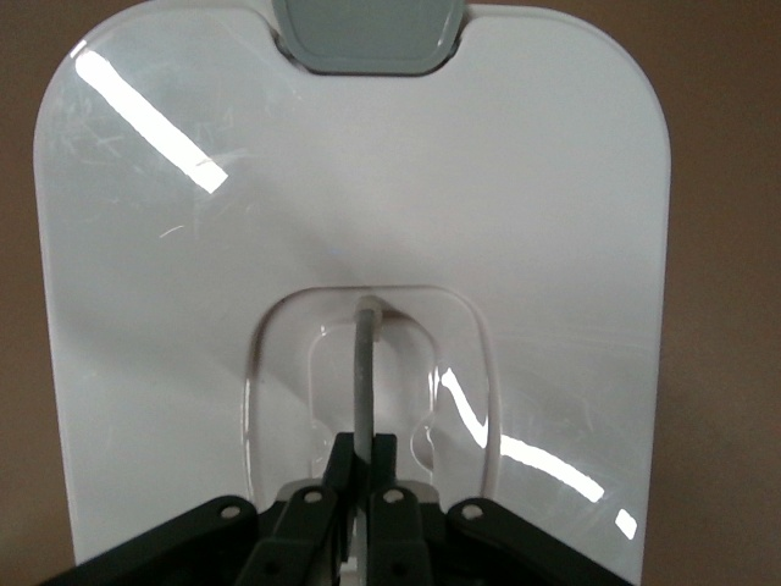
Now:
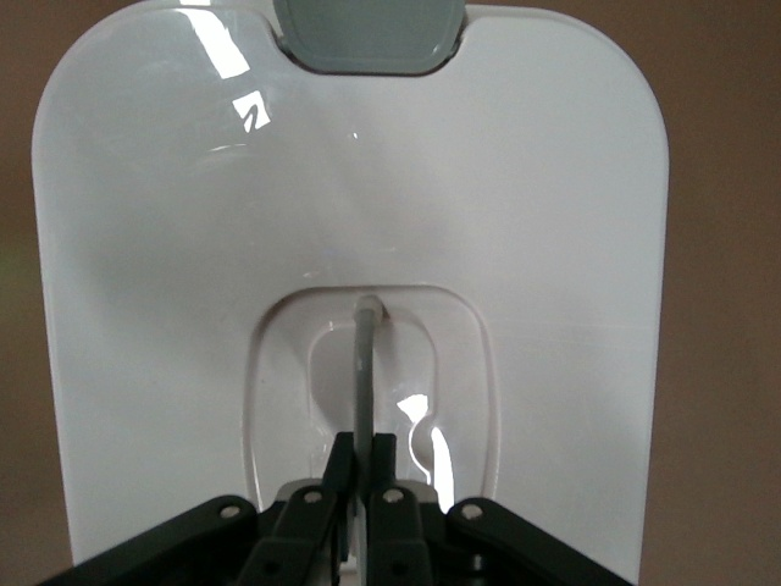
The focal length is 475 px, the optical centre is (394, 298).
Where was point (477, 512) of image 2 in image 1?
on the gripper
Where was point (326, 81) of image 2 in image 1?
moved
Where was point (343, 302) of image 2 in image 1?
moved
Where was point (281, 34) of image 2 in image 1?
moved
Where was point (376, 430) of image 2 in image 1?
moved
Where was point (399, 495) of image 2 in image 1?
on the gripper
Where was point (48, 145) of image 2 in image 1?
moved
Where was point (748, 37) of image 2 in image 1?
out of view
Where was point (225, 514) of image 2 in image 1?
on the gripper
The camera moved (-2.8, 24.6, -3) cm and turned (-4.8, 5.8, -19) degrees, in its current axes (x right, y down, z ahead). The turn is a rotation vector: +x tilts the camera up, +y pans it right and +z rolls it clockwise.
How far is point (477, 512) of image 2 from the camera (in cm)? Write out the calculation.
Same point in image 1: it moves with the camera, so can't triangulate
Estimated depth ≈ 10.9 cm
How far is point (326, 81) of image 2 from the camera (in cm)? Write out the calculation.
Same point in image 1: it moved, so can't triangulate
Estimated depth ≈ 16.2 cm
